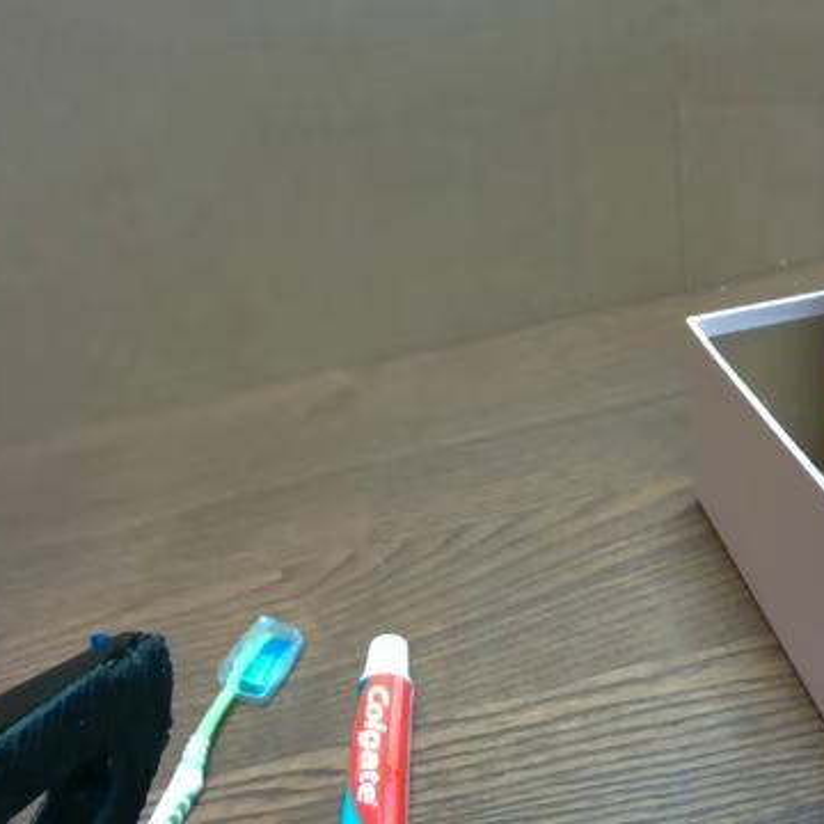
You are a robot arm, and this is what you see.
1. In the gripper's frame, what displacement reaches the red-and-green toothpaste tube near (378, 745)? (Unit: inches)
left: 2.1 in, down: 6.1 in and forward: 4.6 in
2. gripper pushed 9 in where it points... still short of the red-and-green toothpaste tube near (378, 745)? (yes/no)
no
